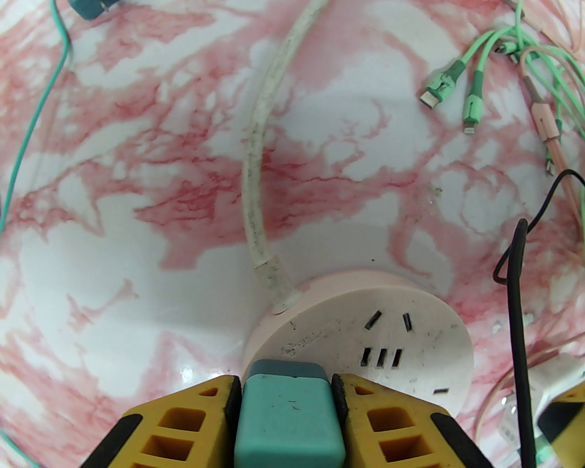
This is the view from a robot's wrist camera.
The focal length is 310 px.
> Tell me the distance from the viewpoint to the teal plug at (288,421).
64 mm
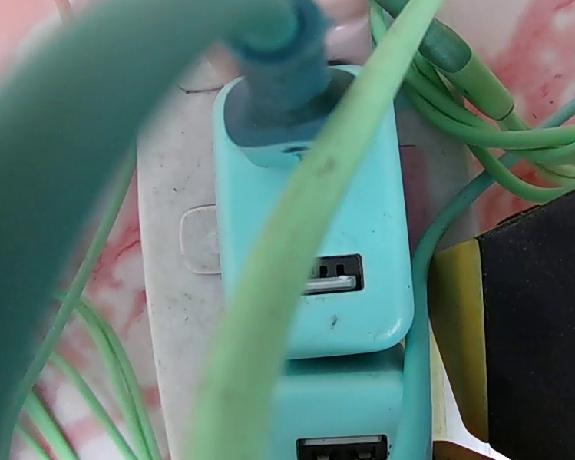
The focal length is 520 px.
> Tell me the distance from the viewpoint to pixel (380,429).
66 mm
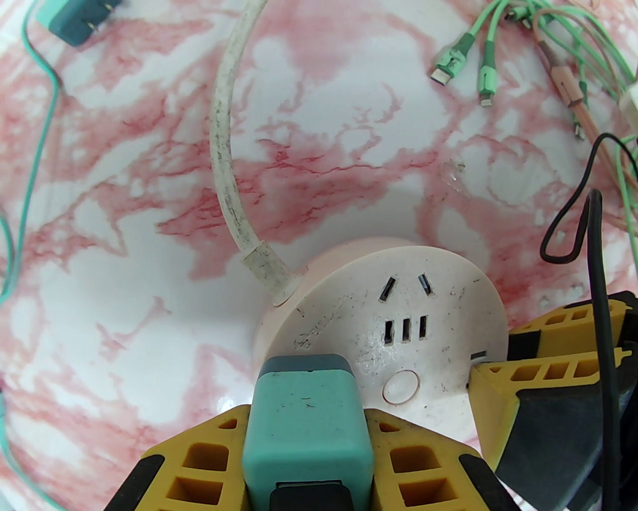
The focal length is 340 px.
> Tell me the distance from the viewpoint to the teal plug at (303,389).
76 mm
